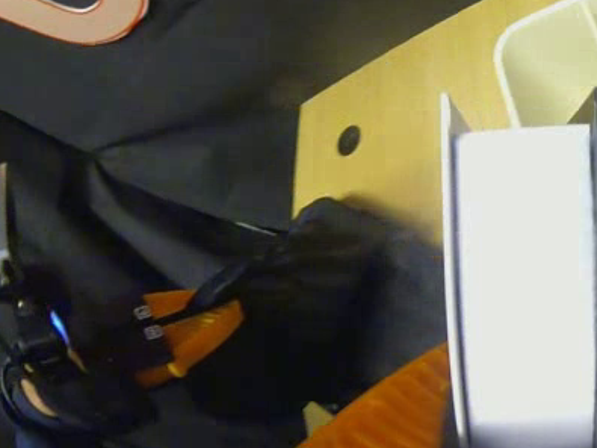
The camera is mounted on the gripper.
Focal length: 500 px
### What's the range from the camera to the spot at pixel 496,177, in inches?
4.3 inches

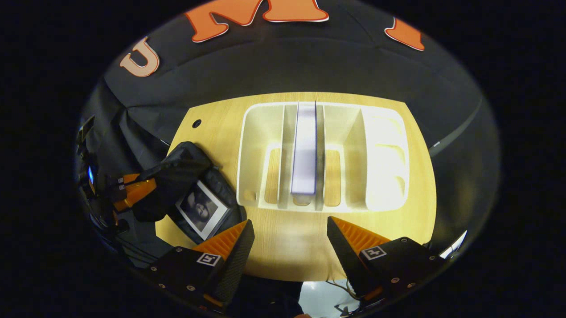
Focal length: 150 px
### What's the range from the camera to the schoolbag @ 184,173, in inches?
12.4 inches

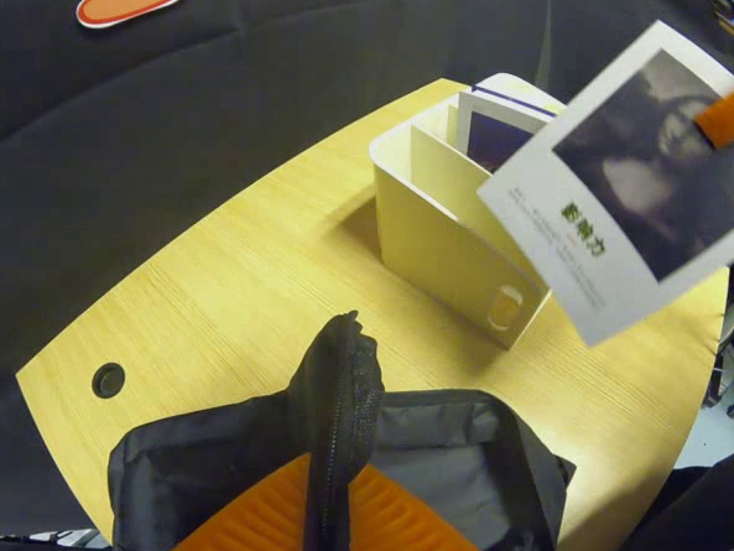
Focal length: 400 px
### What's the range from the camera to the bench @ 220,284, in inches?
20.5 inches

